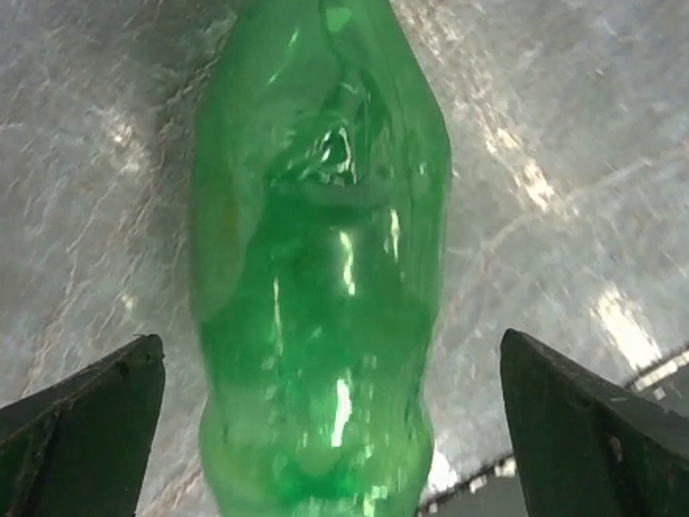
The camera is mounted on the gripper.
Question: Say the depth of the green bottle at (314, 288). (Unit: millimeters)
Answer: 121 mm

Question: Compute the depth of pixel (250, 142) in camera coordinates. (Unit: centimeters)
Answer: 12 cm

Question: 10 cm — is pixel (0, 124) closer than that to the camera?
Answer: no

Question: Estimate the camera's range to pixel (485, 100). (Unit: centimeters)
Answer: 17 cm

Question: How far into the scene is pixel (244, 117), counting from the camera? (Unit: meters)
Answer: 0.12 m

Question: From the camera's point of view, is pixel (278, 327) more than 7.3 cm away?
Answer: yes

